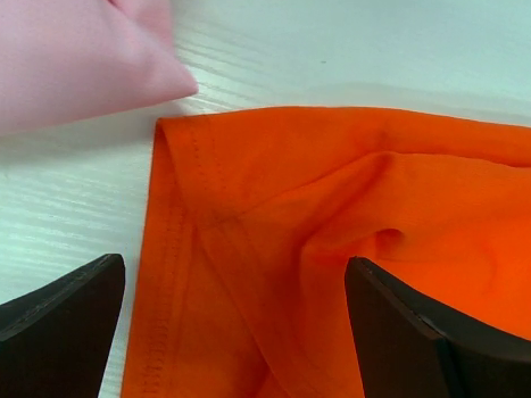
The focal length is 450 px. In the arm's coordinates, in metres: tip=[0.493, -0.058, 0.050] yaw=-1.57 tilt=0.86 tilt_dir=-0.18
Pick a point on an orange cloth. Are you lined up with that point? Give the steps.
Orange cloth: pixel (492, 216)
Going straight down, the gripper lands at: (223, 258)
Gap right in the image: about 0.103 m
Gap up in the image: about 0.016 m
Image right, in the arm's axes = (cos(yaw), sin(yaw)) = (cos(-1.57), sin(-1.57)) = (0.001, -1.000)
Image up, in the arm's axes = (-sin(yaw), cos(yaw)) = (1.000, 0.001)
Move = gap right * image right + gap up * image up = 0.103 * (0.001, -1.000) + 0.016 * (1.000, 0.001) = (0.016, -0.103) m
Goal = tip + move = (0.493, -0.058) + (0.016, -0.103) = (0.509, -0.161) m
Distance to move = sqrt(0.016^2 + (-0.103)^2) = 0.104 m
Lined up (within 0.02 m)? 0.104 >= 0.02, so no
